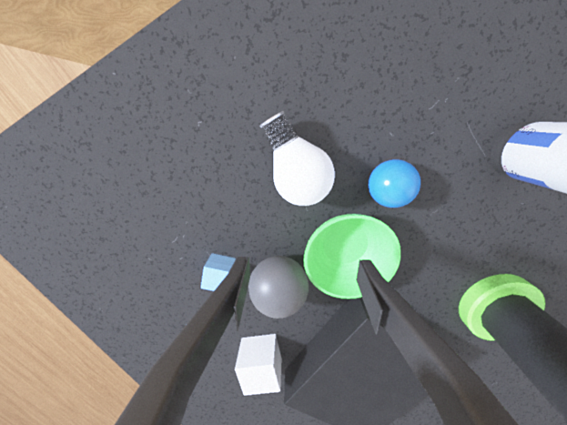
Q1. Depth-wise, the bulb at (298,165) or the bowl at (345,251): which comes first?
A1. the bulb

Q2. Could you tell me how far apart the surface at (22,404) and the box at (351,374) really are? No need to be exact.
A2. 2611 mm

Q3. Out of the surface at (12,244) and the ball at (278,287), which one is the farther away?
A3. the surface at (12,244)

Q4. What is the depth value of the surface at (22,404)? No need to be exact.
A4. 1744 mm

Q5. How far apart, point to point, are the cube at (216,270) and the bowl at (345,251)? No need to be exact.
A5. 150 mm

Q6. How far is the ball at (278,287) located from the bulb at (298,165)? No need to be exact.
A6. 121 mm

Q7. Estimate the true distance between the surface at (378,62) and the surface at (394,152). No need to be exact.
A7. 86 mm

